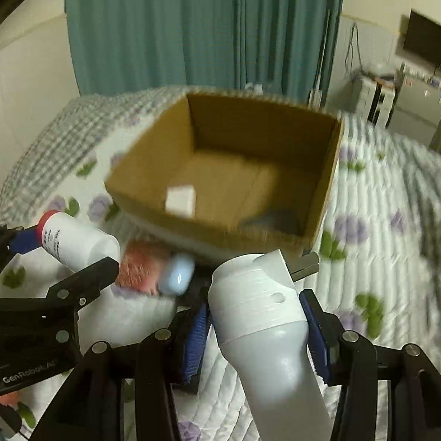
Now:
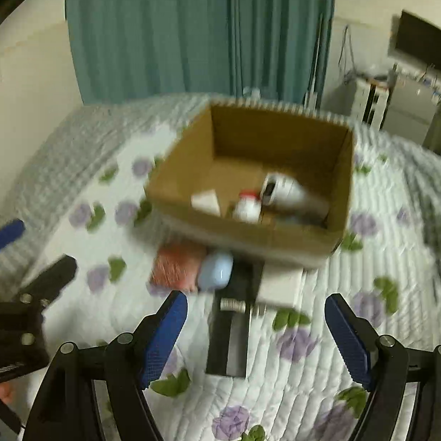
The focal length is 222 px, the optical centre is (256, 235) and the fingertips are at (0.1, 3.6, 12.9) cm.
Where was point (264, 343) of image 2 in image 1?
[221, 359]
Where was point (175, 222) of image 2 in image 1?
[137, 219]
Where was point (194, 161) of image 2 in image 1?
[168, 154]
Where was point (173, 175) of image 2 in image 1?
[139, 169]
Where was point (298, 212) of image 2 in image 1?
[277, 212]
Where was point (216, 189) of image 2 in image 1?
[190, 185]
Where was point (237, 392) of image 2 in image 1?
[187, 408]
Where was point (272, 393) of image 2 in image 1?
[226, 413]
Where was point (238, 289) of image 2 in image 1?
[199, 296]
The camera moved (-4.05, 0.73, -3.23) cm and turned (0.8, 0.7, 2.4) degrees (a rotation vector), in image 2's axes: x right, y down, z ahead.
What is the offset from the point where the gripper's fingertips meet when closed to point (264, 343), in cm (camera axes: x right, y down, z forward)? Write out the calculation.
Match in image 1: (221, 359)
Lens distortion: too large to triangulate
Depth by eye ≈ 23.3 cm
Right of the camera ≈ 0.9 cm
Down from the camera ≈ 12.3 cm
Offset = (right, down, depth) - fingertips = (0.9, 12.3, 23.3) - (0.1, 3.6, 12.9) = (0.8, 8.7, 10.4) cm
Between the fingers? no
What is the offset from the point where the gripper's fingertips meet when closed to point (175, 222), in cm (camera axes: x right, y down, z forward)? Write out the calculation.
Match in image 1: (137, 219)
Lens distortion: too large to triangulate
Depth by eye ≈ 25.4 cm
Right of the camera ≈ -9.8 cm
Down from the camera ≈ -1.6 cm
Offset = (right, down, depth) - fingertips = (-9.8, -1.6, 25.4) - (0.1, 3.6, 12.9) = (-9.9, -5.2, 12.5) cm
Between the fingers? no
